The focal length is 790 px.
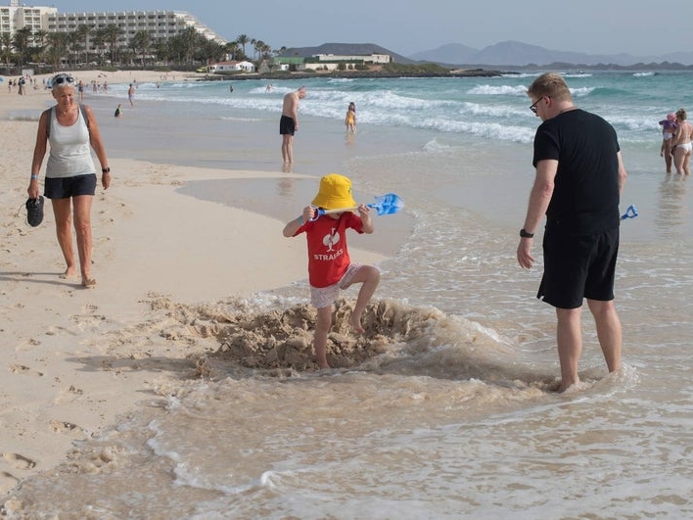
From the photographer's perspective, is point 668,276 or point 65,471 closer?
point 65,471

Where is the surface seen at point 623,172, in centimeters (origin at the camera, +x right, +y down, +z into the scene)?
(163, -51, 466)

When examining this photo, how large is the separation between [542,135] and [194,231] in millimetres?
5552

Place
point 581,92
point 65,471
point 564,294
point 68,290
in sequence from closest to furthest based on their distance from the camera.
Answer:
point 65,471 < point 564,294 < point 68,290 < point 581,92

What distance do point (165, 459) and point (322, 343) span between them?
5.11 feet

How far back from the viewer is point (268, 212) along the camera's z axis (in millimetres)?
10388

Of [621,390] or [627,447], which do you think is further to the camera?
[621,390]

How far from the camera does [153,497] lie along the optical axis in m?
3.44

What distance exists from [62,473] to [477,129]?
24.2 m

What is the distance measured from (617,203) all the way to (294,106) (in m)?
11.7

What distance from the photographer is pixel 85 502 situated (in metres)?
3.41

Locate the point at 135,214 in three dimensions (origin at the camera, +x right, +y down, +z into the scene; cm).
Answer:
(-262, -56, 977)

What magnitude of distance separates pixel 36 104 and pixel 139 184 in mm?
36602

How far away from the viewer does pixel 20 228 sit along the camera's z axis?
28.4 ft

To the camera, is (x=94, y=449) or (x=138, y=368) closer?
(x=94, y=449)

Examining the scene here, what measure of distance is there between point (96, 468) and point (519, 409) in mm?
2255

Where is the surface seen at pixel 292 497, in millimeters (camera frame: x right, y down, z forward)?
(-235, 1029, 3404)

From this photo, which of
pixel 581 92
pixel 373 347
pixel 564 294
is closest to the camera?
pixel 564 294

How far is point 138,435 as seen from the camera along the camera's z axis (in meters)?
4.11

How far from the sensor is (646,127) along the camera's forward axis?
27039 millimetres

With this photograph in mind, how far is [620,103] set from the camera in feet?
132

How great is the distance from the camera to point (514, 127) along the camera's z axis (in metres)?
26.7

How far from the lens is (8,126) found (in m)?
25.0
